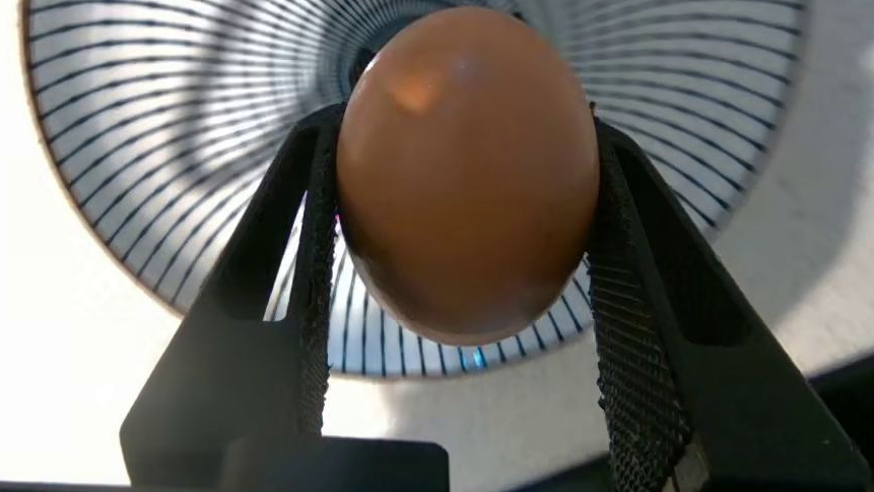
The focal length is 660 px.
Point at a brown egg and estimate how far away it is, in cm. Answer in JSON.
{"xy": [465, 143], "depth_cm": 9.3}
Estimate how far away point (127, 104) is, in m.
0.166
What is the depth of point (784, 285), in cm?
24.0
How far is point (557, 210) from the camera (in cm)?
9.8
